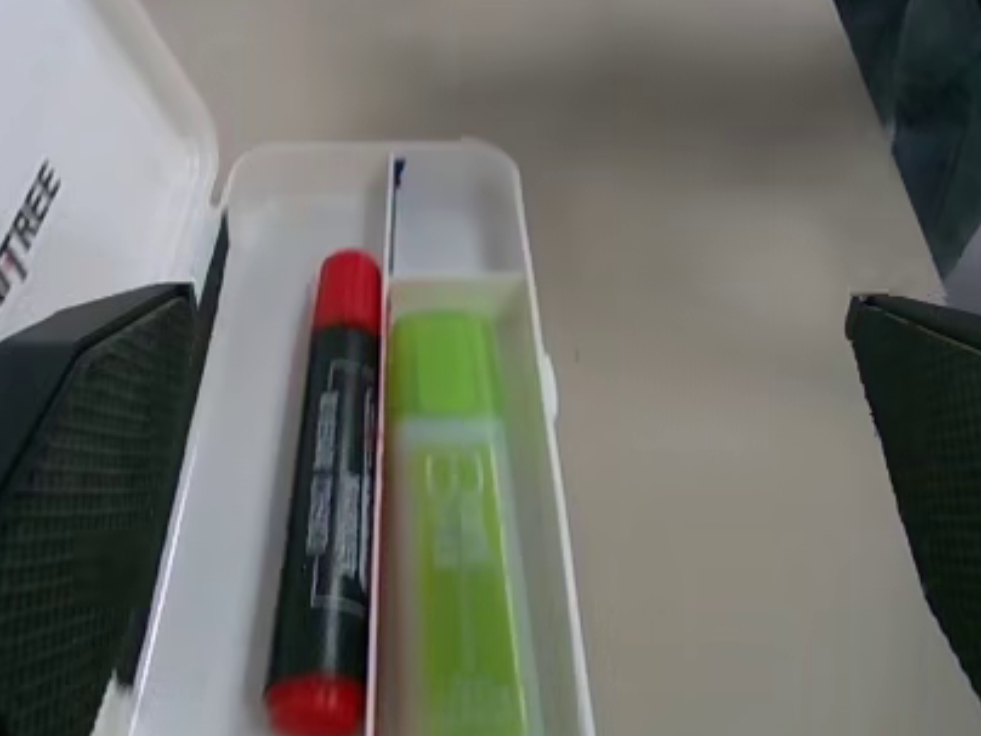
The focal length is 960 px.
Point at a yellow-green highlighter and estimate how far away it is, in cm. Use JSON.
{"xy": [469, 708], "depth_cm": 17.7}
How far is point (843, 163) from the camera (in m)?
0.318
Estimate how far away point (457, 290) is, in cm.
25.0
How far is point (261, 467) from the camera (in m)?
0.226
